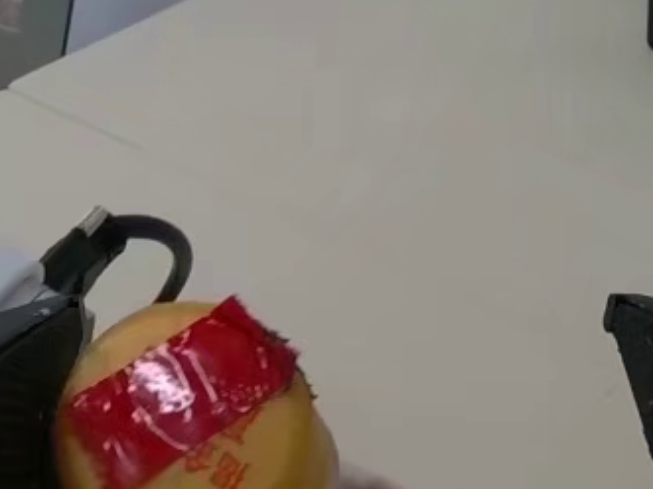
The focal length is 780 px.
Q1. I need to know which of the cap seen at column 192, row 440 and the surface at column 210, row 172 is farther from the camera.
a: the surface at column 210, row 172
b: the cap seen at column 192, row 440
A1. a

Q2. Which object, the surface at column 162, row 18 or the surface at column 0, row 452, has more distance to the camera?
a: the surface at column 162, row 18
b: the surface at column 0, row 452
A2. a

Q3. Which is nearer to the camera, would you say: the surface at column 184, row 482 or the surface at column 354, row 225?
a: the surface at column 184, row 482
b: the surface at column 354, row 225
A3. a

Q4. What's the z-distance of the surface at column 237, row 480 from the camera?
a: 81 mm
b: 129 mm
A4. a

